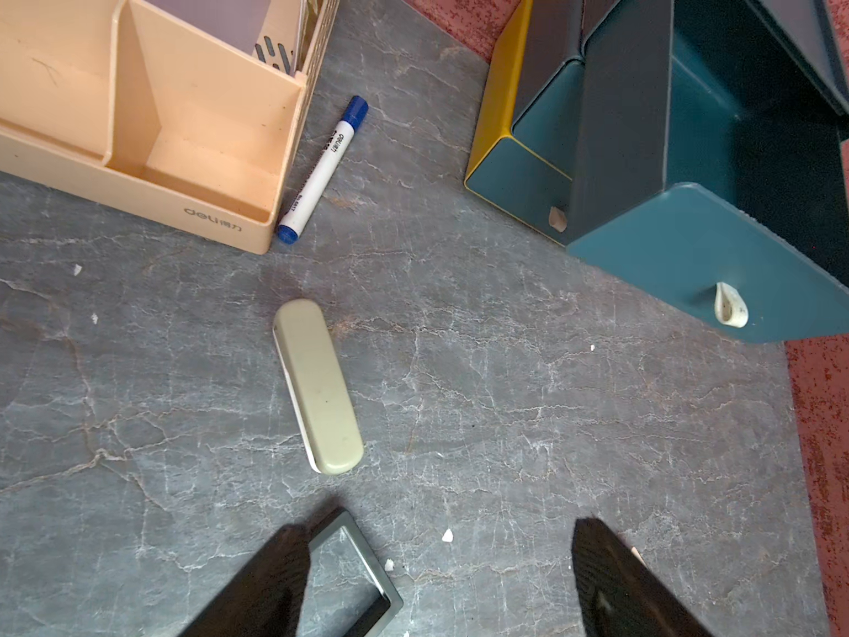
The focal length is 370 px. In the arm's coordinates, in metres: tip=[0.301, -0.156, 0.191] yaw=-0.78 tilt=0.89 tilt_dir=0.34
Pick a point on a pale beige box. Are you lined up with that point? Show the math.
Pale beige box: pixel (72, 120)
Where the gripper would land if lowered vertically: (310, 487)
Offset right in the image ~ -0.152 m
Offset up in the image ~ 0.187 m
Image right, in the arm's axes = (cos(yaw), sin(yaw)) = (cos(-0.78), sin(-0.78)) = (0.711, -0.703)
Image up, in the arm's axes = (-sin(yaw), cos(yaw)) = (0.703, 0.711)
Move = offset right * image right + offset up * image up = -0.152 * (0.711, -0.703) + 0.187 * (0.703, 0.711) = (0.023, 0.240) m
Goal = tip + move = (0.301, -0.156) + (0.023, 0.240) = (0.324, 0.084) m
Length of the move = sqrt(0.023**2 + 0.240**2) = 0.241 m
Lined up (within 0.02 m)? 0.241 >= 0.02, so no
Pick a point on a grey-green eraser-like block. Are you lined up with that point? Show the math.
Grey-green eraser-like block: pixel (322, 403)
Where the gripper would land if lowered vertically: (310, 487)
Offset right in the image ~ -0.005 m, after correcting for the viewing angle (in raw pixels, the point is right of the landing spot)
Offset up in the image ~ 0.047 m
Image right, in the arm's axes = (cos(yaw), sin(yaw)) = (cos(-0.78), sin(-0.78)) = (0.711, -0.703)
Image up, in the arm's axes = (-sin(yaw), cos(yaw)) = (0.703, 0.711)
Move = offset right * image right + offset up * image up = -0.005 * (0.711, -0.703) + 0.047 * (0.703, 0.711) = (0.029, 0.037) m
Goal = tip + move = (0.301, -0.156) + (0.029, 0.037) = (0.330, -0.119) m
Length of the move = sqrt(0.029**2 + 0.037**2) = 0.047 m
Lined up (within 0.02 m)? 0.047 >= 0.02, so no
